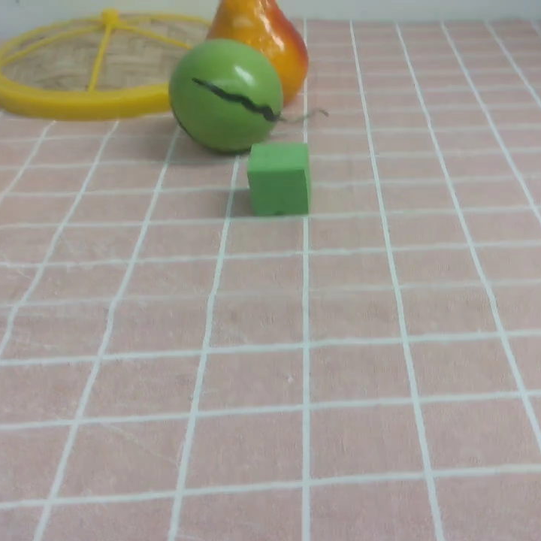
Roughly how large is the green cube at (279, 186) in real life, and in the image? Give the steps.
Real span: about 4.4 cm
Endpoints: (278, 142), (280, 214)
Span in pixels = sqrt((280 - 278)^2 + (214 - 142)^2) = 72 px
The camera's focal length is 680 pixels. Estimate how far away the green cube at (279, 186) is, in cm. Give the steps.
Distance = focal length * real span / span in pixels = 680 * 4.4 / 72 = 41.6 cm
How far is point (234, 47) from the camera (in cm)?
45.4
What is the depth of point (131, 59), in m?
0.55
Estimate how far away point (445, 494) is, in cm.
26.2
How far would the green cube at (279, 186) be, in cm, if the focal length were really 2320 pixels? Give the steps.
Distance = focal length * real span / span in pixels = 2320 * 4.4 / 72 = 141.8 cm
